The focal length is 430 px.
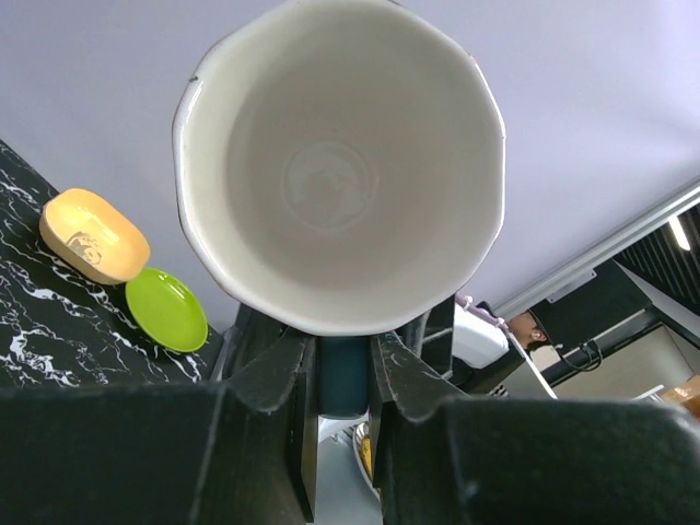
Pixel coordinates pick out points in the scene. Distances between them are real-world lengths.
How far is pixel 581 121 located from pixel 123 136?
751mm

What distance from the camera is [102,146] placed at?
2.211 ft

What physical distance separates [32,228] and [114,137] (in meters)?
0.20

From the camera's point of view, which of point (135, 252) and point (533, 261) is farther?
point (533, 261)

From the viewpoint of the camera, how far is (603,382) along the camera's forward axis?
4097 mm

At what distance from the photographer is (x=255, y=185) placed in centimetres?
11.3

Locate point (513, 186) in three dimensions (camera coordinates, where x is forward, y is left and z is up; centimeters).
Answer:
(75.4, -28.7, 14.2)

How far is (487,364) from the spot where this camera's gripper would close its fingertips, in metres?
0.43

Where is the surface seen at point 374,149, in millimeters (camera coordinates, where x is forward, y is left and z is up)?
(117, -6, 32)

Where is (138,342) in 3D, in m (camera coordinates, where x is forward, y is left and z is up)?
(0.579, 0.292, -0.104)

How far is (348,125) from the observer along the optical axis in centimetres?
11.4

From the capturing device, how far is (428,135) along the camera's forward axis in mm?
112

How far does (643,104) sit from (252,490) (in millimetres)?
874

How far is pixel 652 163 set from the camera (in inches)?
29.66

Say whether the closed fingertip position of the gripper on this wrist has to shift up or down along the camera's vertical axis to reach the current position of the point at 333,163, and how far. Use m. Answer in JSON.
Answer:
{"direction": "up", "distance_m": 0.048}

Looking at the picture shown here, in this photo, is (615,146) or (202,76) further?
(615,146)

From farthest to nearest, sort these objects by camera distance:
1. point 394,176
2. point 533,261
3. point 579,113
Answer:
point 533,261
point 579,113
point 394,176

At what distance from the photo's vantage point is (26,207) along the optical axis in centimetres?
55.6

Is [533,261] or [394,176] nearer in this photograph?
[394,176]

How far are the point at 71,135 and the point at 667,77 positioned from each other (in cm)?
96.1

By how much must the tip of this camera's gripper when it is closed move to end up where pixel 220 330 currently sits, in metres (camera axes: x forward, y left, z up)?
(0.679, 0.253, -0.106)

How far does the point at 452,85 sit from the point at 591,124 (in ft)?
2.44

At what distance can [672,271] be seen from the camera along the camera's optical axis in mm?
3868

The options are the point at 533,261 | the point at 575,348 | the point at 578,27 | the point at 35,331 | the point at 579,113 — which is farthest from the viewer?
the point at 575,348

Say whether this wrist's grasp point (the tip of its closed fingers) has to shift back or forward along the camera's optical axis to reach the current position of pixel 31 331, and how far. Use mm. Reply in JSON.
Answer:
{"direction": "forward", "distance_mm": 308}

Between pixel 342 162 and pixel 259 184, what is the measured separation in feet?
0.08

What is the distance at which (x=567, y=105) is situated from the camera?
2.286 feet
